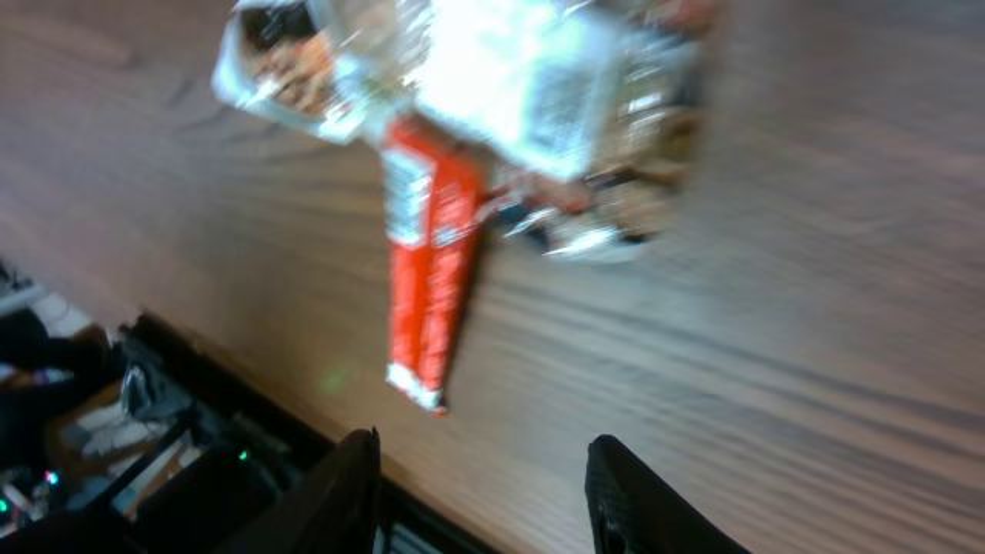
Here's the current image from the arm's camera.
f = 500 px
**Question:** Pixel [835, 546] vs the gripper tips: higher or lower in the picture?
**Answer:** lower

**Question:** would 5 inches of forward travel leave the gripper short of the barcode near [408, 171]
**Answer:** no

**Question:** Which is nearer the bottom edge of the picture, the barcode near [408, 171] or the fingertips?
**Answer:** the fingertips

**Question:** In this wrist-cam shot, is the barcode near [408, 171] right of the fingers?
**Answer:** no

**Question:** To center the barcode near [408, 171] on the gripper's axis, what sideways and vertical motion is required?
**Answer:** left by 1.0 inches, up by 1.5 inches

